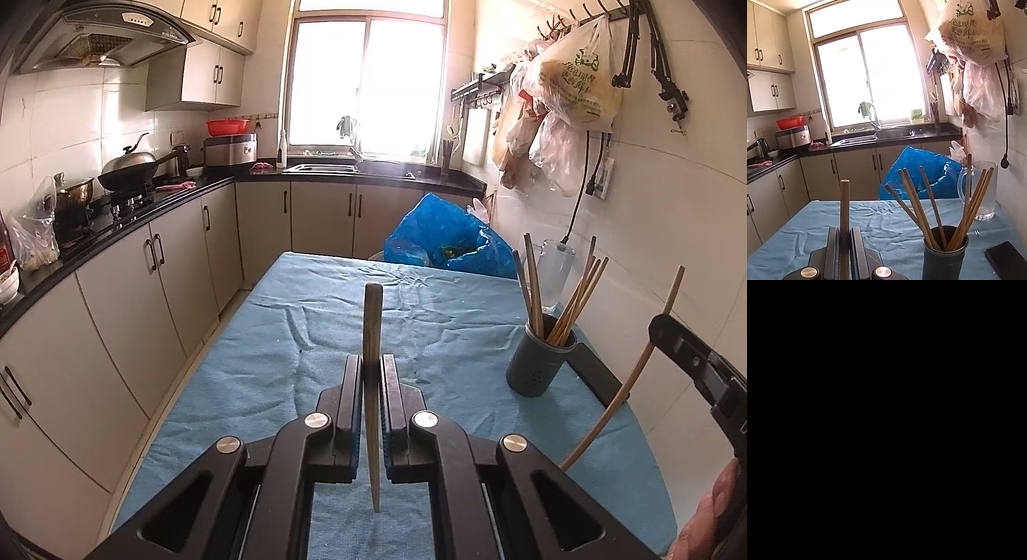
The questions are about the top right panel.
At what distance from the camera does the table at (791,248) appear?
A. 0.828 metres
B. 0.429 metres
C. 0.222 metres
B.
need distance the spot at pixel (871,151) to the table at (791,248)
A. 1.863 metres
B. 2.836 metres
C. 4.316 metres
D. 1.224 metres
D.
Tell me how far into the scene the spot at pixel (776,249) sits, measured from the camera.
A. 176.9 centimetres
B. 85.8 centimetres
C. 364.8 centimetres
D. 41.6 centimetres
D.
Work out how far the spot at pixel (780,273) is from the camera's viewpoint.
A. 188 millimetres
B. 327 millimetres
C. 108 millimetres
B.
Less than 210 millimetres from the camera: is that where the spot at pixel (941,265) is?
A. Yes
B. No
B.
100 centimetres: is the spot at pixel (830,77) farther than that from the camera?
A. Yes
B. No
A.
